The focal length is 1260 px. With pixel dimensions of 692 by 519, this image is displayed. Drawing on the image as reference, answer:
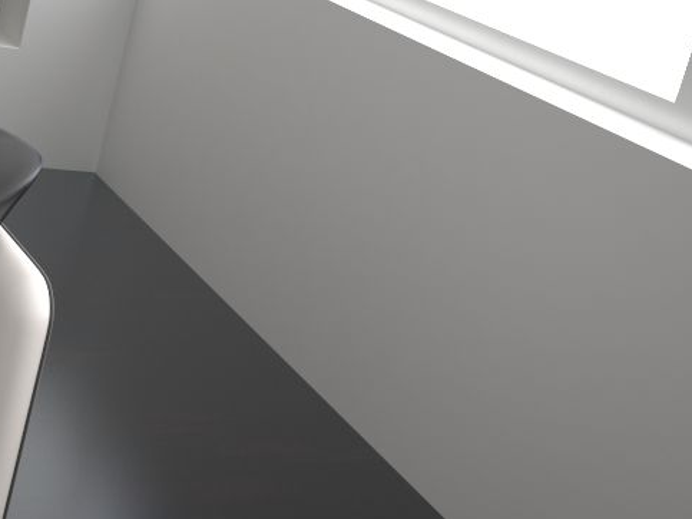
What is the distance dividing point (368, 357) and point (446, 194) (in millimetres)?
440

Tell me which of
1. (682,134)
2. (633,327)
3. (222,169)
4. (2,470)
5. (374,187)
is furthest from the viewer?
(222,169)

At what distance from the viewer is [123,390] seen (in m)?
2.80

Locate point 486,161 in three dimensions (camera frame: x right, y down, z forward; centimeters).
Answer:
(29, -20, 262)

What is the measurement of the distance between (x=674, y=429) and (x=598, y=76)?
2.55 ft

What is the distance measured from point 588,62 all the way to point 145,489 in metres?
1.28

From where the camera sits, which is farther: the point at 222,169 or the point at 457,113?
the point at 222,169

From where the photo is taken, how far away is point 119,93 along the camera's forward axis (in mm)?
4044

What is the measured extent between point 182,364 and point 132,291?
0.40 m

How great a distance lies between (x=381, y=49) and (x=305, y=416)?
0.85m

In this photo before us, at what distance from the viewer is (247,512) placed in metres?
2.49

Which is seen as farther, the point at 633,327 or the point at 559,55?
the point at 559,55

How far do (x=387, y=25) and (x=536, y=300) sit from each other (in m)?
0.80

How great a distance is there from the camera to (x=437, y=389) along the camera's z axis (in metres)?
2.73

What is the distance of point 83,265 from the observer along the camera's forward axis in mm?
3387

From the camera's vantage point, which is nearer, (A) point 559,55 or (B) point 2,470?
(B) point 2,470

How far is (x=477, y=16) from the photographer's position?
121 inches

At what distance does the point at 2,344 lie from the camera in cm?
152

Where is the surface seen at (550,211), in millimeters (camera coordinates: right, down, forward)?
(390, -95, 2472)

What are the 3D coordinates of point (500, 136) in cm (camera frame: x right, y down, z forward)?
(31, -25, 259)

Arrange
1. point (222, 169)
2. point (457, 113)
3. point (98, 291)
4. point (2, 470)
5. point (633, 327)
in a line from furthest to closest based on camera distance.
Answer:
point (222, 169)
point (98, 291)
point (457, 113)
point (633, 327)
point (2, 470)

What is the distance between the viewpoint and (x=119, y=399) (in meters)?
2.75

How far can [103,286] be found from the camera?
3299 millimetres
